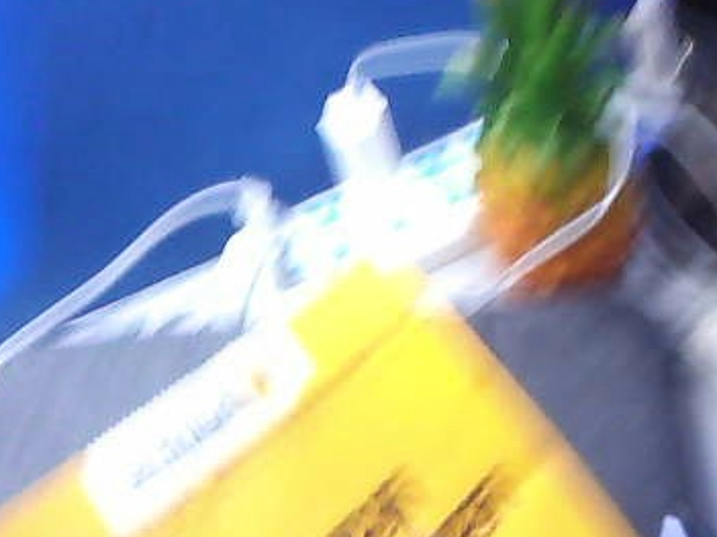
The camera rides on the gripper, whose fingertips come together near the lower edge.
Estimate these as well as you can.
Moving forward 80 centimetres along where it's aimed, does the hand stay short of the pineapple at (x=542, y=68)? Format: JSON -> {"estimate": false}
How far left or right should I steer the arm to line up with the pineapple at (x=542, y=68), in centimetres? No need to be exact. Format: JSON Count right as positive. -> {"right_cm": 8}
